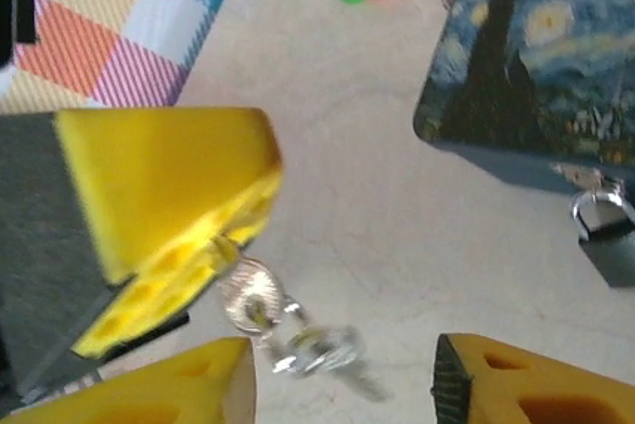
### Measure the gap from the fingertips to the padlock.
191mm

